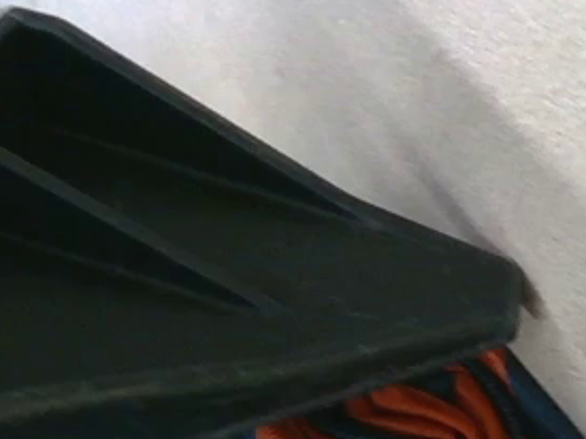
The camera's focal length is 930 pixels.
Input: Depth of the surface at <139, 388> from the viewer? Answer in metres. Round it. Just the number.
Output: 0.11
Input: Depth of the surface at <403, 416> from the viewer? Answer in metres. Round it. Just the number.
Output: 0.14
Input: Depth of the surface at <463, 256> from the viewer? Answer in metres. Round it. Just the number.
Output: 0.13
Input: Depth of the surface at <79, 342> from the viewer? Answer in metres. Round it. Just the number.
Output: 0.12
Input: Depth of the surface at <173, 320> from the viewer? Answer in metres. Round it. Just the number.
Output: 0.12
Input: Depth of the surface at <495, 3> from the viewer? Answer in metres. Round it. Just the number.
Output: 0.12
